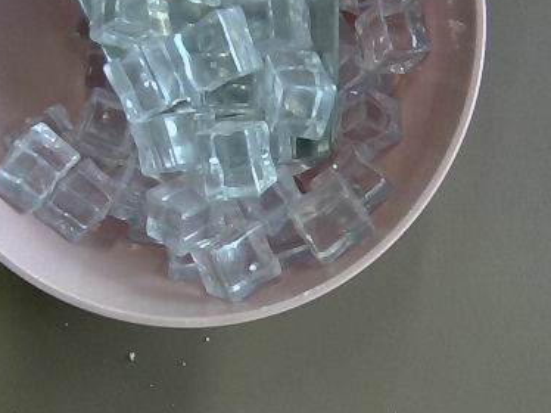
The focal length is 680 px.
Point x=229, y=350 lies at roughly 32 cm from the camera.
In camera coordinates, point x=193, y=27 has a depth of 24 cm.
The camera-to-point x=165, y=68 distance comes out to 24 cm.
